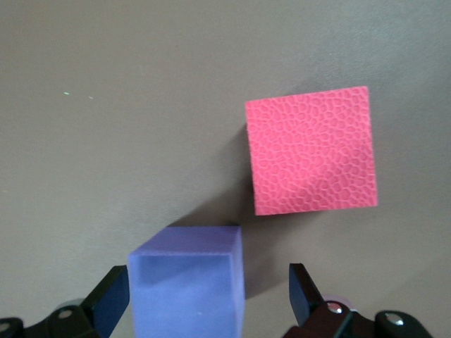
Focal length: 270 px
The pink block at column 312, row 160 is roughly 5.9 cm across.
Along the camera's viewing axis, the purple block at column 187, row 278 is 14.8 cm out.
